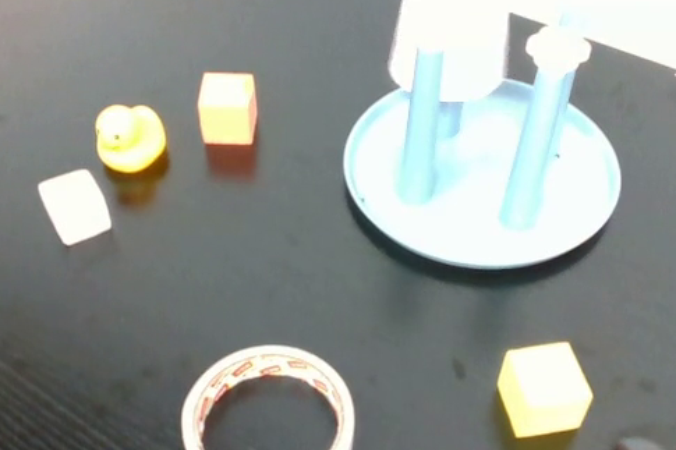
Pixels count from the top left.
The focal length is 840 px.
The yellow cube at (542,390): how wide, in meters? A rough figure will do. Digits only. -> 0.05
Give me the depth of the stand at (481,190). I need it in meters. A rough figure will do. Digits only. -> 0.57
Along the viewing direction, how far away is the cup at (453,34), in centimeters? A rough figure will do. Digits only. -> 51
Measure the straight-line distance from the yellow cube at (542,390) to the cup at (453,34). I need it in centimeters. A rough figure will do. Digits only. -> 22
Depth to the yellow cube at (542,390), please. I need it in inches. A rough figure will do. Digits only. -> 17
